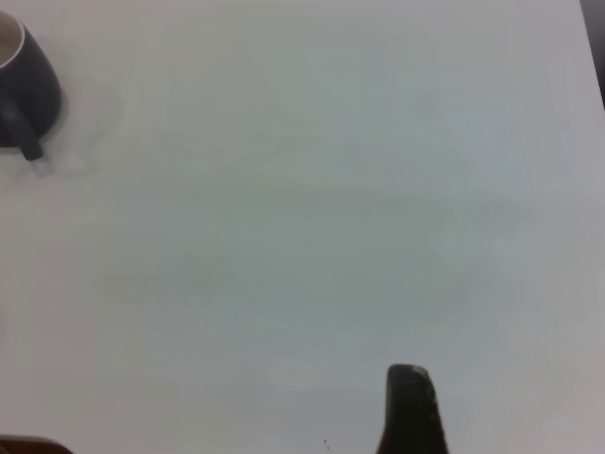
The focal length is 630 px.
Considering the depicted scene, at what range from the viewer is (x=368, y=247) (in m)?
0.529

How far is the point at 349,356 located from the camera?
48.3cm

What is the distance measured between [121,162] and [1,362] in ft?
0.641

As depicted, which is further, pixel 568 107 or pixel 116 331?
pixel 568 107

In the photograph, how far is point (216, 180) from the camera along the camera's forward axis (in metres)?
0.561

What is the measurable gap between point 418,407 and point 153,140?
51.2 cm

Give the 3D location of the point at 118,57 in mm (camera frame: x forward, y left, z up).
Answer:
(631, 183, 168)

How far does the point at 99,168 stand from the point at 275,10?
253mm

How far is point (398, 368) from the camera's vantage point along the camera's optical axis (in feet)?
1.559

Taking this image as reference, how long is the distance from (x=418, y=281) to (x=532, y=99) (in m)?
0.230

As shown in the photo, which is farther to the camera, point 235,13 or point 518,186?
point 235,13

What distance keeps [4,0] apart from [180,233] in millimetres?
346

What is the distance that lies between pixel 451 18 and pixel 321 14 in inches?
5.38

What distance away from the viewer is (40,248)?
0.526 m

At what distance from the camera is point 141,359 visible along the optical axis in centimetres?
48.0

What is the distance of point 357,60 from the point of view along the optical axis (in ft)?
2.077

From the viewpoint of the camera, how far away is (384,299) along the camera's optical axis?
0.506 m

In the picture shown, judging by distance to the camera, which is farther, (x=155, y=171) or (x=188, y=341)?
(x=155, y=171)

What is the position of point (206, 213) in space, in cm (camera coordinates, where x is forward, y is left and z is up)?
(54.4, 8.3, 1.2)

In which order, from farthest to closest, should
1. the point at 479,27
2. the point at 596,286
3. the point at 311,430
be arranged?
the point at 479,27 > the point at 596,286 > the point at 311,430

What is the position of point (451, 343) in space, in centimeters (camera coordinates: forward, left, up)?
(48.9, -11.7, -9.1)

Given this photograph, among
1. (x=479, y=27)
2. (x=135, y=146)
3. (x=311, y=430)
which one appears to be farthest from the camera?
(x=479, y=27)

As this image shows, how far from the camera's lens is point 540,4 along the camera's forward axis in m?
0.673
